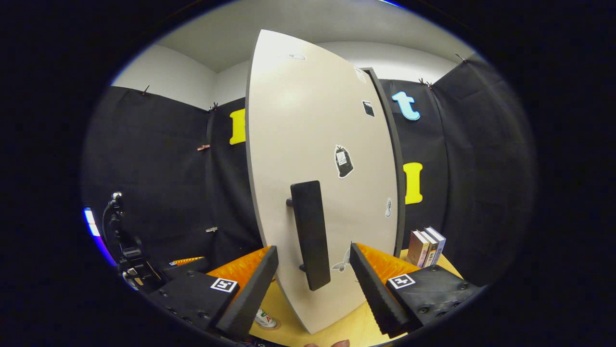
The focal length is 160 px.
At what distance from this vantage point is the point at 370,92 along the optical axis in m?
0.299

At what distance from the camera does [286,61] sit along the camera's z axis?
0.151 metres

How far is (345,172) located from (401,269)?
153 mm

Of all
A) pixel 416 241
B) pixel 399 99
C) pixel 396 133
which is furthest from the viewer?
pixel 399 99

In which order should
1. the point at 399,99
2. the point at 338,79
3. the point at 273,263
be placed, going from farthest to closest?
the point at 399,99 > the point at 338,79 > the point at 273,263

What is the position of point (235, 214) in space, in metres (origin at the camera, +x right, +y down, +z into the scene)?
(-0.467, 0.267, 0.879)

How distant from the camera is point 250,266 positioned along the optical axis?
0.316 ft

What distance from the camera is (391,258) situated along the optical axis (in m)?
0.095

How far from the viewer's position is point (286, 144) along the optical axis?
0.148 meters

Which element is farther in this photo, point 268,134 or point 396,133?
point 396,133

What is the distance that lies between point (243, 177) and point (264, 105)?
0.817m

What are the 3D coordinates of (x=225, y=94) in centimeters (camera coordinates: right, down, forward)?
(-69.6, -77.9, 97.4)

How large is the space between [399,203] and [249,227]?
34.46 inches

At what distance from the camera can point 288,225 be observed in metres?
0.145

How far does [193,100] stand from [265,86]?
1464 mm

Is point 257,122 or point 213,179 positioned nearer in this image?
point 257,122

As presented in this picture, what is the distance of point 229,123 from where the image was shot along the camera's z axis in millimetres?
870

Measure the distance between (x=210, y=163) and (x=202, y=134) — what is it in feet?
0.929

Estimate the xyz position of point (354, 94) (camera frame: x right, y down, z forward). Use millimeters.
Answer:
(87, -177, 245)

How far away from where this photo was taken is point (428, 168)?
753 millimetres

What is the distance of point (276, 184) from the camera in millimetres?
139

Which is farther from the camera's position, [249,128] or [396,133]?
[396,133]

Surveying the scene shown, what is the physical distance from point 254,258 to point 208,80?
1.749 meters
